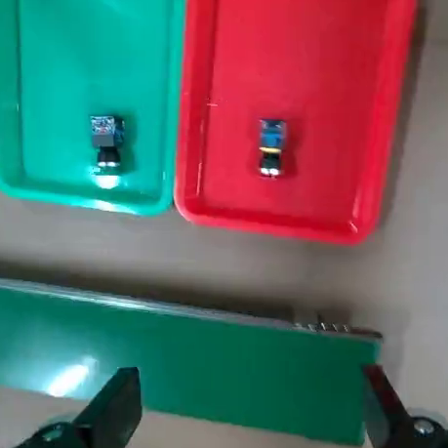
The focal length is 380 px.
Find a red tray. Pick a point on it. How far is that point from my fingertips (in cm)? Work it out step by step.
Where the fingertips would meet: pixel (253, 368), depth ≈ 15.6 cm
Red tray: pixel (310, 63), depth ≈ 47.1 cm
Ahead = object depth - fingertip depth = 47.1 - 15.6 = 31.5 cm
Right of the fingertips ≈ 5.4 cm
Down from the fingertips ≈ -27.0 cm
Distance = sqrt(ahead^2 + right^2 + down^2) = sqrt(31.5^2 + 5.4^2 + (-27.0)^2) = 41.8 cm
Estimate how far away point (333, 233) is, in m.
0.482
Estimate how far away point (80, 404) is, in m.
0.612
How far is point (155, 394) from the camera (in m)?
0.514
